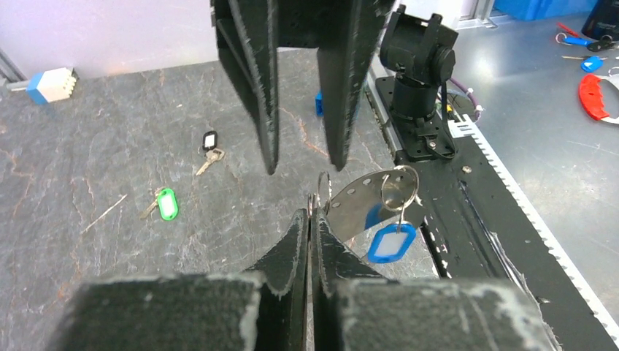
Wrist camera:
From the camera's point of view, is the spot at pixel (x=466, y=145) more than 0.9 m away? No
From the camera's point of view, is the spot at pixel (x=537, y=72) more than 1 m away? No
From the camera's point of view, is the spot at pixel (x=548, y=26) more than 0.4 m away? Yes
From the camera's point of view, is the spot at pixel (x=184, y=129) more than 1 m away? No
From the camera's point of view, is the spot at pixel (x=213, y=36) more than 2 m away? No
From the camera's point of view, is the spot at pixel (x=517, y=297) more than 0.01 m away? Yes
